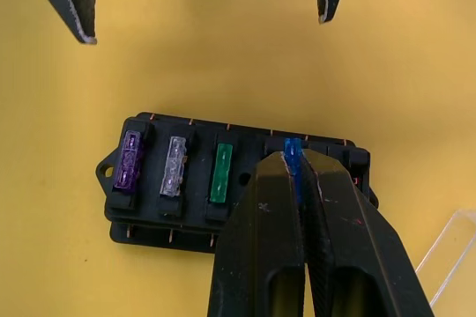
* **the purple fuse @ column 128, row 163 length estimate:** 21 millimeters
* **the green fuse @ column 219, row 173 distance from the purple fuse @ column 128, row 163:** 32 millimeters
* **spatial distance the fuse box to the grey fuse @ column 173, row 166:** 16 millimeters
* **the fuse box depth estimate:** 125 millimeters
